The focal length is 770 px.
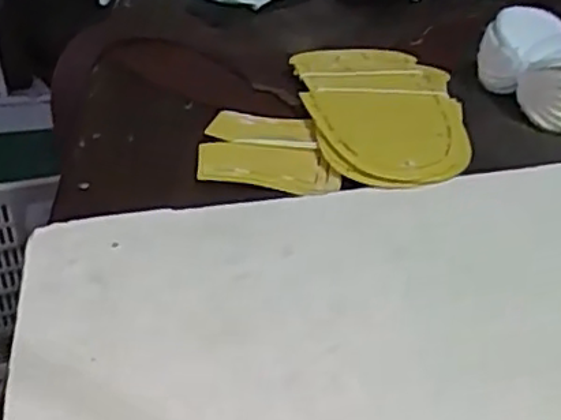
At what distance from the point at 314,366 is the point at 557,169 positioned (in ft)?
0.736

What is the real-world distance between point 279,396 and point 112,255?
0.415 feet

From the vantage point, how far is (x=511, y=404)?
1.016 ft

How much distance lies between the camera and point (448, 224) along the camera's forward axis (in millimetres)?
411

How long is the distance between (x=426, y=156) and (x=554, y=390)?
0.597ft

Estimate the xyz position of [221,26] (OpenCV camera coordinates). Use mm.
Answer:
(-50, -156, 659)

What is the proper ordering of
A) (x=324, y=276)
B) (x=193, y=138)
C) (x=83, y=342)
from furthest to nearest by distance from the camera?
(x=193, y=138)
(x=324, y=276)
(x=83, y=342)

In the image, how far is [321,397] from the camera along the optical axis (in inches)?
12.10

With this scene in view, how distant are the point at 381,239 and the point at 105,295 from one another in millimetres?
137

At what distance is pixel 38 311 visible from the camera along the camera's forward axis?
1.156 feet

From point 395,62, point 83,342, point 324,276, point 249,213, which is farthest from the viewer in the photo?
point 395,62

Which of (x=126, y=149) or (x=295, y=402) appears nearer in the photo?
(x=295, y=402)

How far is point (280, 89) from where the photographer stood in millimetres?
546

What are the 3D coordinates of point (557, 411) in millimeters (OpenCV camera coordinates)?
(111, 81, 304)

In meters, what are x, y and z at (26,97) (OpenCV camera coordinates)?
(-0.679, -0.302, 2.102)

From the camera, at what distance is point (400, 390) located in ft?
1.014

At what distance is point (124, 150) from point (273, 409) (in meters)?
0.241

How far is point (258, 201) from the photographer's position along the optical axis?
0.431 m

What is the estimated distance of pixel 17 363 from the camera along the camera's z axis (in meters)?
0.321

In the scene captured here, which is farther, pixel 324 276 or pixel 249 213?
pixel 249 213

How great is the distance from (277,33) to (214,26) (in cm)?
5.5

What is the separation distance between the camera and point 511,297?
0.362 m

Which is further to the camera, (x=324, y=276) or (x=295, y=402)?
(x=324, y=276)
